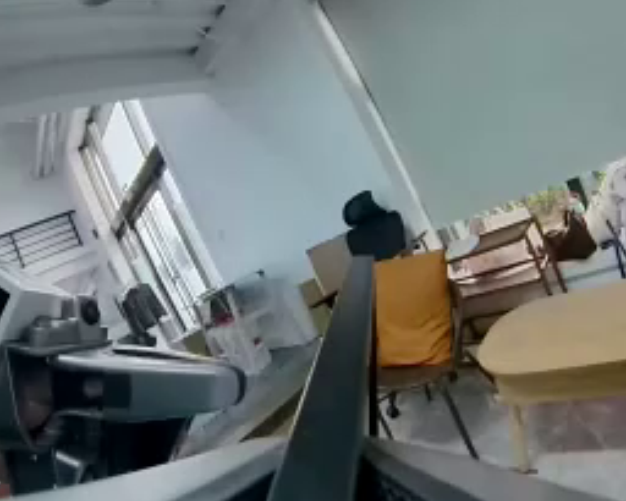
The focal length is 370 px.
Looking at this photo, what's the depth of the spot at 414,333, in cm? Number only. 153.5
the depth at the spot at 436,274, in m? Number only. 1.514
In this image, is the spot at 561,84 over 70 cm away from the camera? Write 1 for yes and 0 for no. 1
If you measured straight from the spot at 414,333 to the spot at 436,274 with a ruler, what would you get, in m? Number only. 0.271
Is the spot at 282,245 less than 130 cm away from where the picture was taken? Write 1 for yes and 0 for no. 0
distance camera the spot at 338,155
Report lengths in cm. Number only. 242.6
